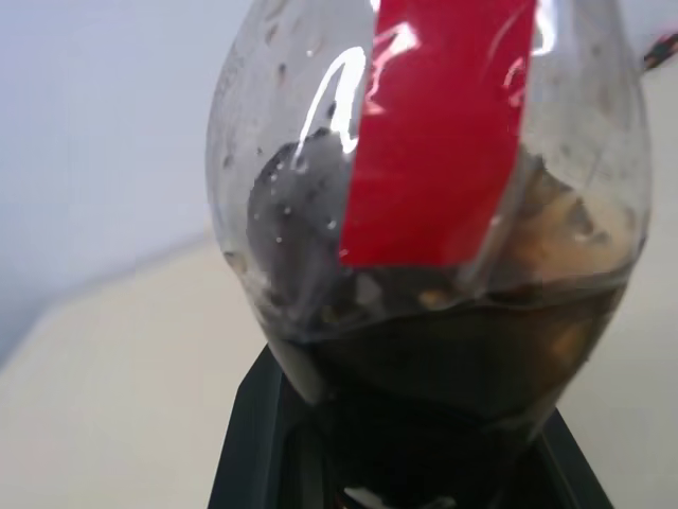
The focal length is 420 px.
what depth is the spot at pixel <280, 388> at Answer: About 6.6 centimetres
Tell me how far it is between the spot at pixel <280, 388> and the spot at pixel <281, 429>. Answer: About 0.7 centimetres
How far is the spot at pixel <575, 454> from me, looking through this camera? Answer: About 6.3 centimetres
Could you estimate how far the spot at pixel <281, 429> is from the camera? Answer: About 6.1 centimetres
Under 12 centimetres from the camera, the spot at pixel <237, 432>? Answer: Yep
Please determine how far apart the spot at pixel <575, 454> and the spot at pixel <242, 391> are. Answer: About 5.3 centimetres
